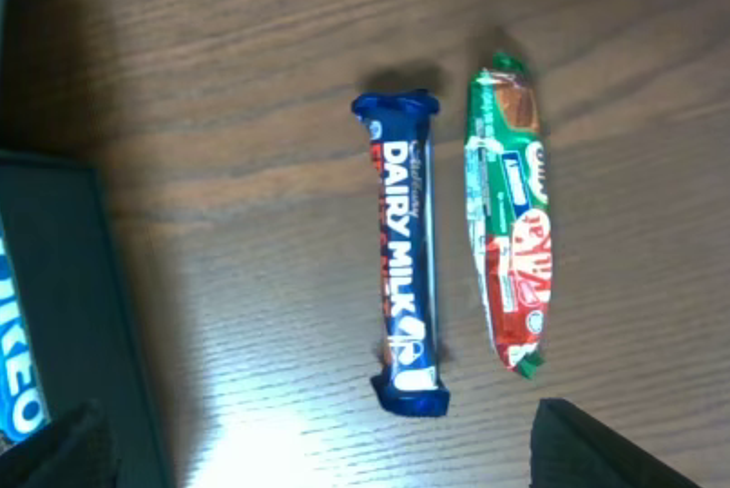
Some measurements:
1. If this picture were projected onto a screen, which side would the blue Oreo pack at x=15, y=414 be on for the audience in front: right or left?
left
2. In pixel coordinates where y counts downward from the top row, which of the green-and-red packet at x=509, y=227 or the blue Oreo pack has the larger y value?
the blue Oreo pack
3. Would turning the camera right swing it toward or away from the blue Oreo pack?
away from
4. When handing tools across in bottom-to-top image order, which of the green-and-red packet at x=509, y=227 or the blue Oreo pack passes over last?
the green-and-red packet
